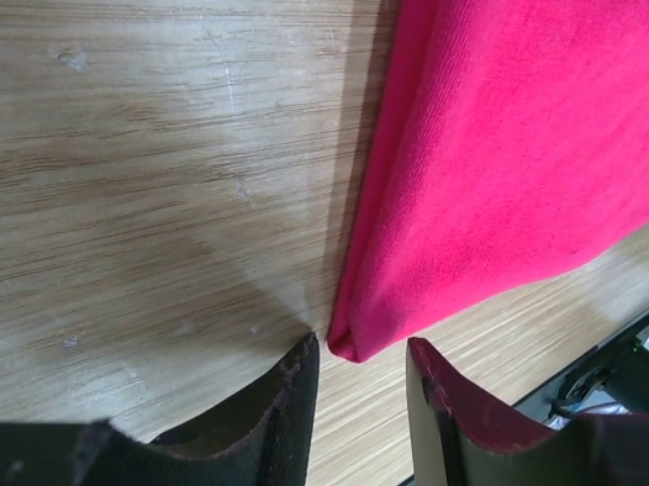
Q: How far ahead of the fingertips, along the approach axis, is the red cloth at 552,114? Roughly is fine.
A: 5 cm
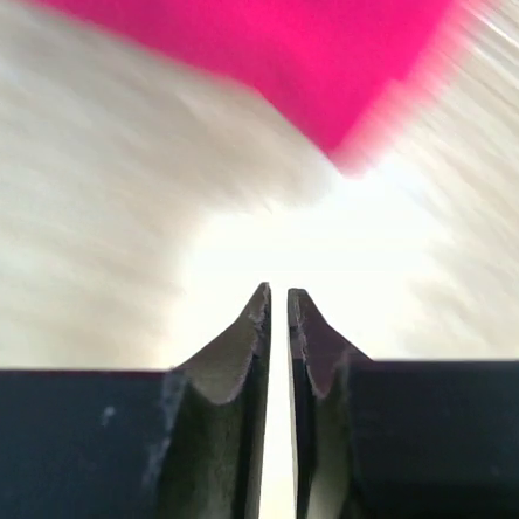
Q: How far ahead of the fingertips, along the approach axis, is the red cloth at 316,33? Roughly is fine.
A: 8 cm
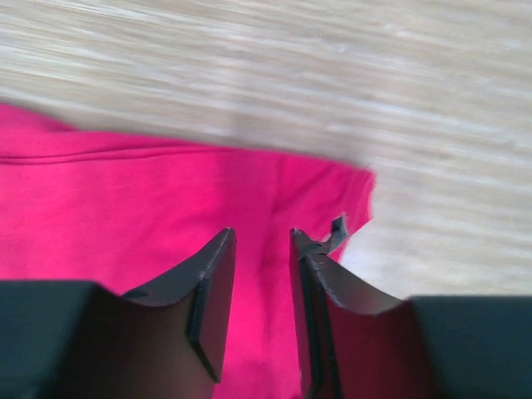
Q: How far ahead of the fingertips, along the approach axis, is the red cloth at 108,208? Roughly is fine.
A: 4 cm
